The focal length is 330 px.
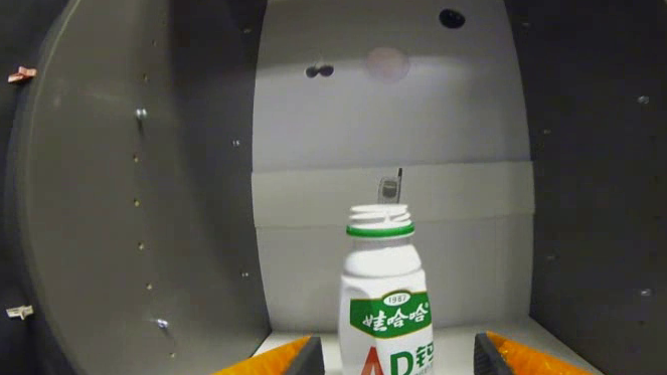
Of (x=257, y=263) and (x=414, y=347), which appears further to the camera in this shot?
(x=257, y=263)

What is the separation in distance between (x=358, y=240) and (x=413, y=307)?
0.170 feet

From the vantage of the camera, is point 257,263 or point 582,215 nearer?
point 582,215

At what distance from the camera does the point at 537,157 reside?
1.061 feet

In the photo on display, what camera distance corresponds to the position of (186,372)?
0.654ft

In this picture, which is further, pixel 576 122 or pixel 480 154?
pixel 480 154

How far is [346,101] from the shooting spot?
0.379 metres

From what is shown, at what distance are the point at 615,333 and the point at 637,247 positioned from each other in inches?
3.52

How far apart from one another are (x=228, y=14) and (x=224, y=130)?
150mm

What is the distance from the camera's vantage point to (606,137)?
18.7 centimetres

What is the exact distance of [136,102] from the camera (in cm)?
18.4

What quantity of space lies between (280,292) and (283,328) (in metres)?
0.062

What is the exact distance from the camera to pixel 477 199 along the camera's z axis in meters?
0.353

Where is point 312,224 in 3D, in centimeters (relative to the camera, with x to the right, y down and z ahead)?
(-2.6, 5.0, 37.8)

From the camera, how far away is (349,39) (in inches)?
15.01

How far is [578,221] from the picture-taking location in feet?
0.782

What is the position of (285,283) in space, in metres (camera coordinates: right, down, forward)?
(-0.064, 0.134, 0.386)

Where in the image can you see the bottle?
(386, 335)

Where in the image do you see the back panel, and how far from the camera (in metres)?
(388, 125), 0.372 metres

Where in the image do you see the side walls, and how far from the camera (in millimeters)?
(198, 154), 273 millimeters
